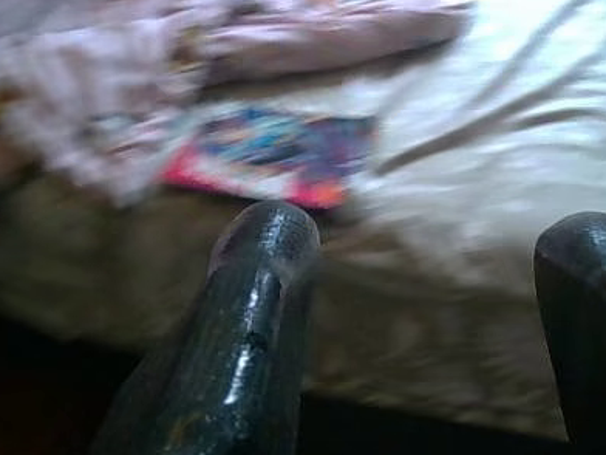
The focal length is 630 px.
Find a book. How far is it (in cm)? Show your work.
Location: (271, 155)
Opposite edges: (184, 146), (361, 165)
Span in pixels = √((361 − 184)² + (165 − 146)²) = 178 px
True span ≈ 20.5 cm
Distance = focal length × true span ÷ span in pixels = 630 × 20.5 ÷ 178 = 72.6 cm
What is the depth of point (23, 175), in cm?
70.3
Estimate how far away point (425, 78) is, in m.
0.821
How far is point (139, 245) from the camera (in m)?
0.681
